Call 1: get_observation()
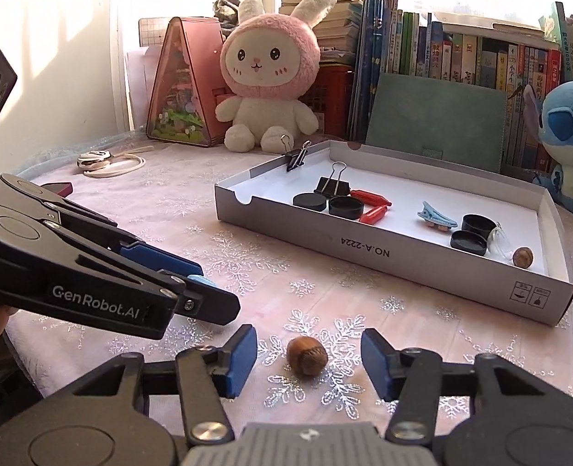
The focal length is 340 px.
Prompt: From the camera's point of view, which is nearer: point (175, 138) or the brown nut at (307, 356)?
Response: the brown nut at (307, 356)

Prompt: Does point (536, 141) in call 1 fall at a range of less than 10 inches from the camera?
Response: nope

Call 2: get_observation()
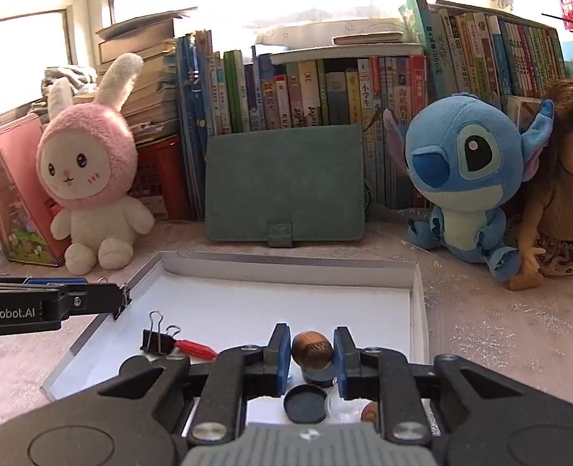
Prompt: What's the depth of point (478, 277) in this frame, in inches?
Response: 13.0 inches

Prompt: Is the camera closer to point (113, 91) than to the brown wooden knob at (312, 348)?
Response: nope

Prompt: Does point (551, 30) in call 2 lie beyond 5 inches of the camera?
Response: yep

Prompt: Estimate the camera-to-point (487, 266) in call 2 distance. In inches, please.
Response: 13.5 inches

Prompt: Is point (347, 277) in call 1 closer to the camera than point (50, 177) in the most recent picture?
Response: yep

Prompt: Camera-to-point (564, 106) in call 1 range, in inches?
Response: 11.8 inches

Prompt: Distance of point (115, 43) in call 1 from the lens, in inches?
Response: 21.4 inches

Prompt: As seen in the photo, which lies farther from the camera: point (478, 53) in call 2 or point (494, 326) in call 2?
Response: point (478, 53) in call 2

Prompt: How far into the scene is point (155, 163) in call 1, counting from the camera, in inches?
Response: 19.6 inches

